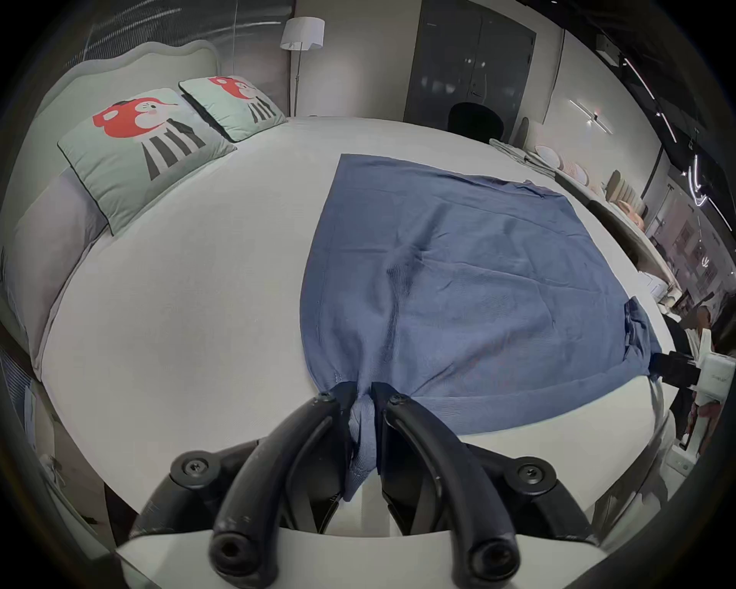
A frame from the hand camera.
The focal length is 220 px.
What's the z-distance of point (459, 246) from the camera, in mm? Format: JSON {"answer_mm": 234}
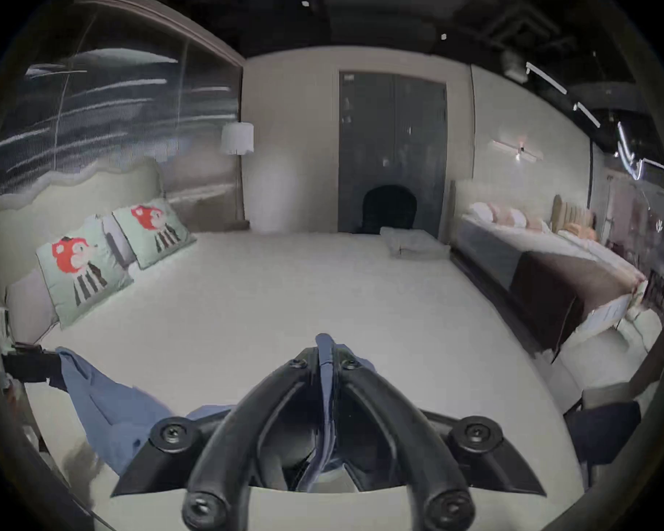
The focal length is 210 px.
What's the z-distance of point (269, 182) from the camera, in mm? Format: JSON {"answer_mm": 2597}
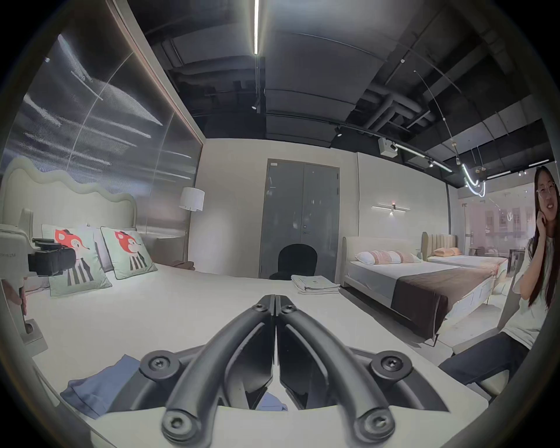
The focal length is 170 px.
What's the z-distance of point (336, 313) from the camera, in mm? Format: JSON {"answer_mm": 723}
